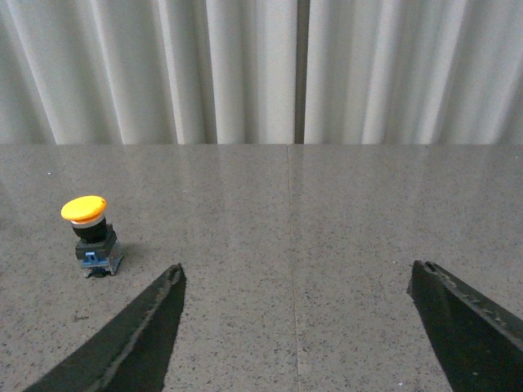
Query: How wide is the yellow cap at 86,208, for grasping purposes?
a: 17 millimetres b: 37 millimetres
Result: b
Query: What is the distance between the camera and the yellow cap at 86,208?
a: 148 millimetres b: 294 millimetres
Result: b
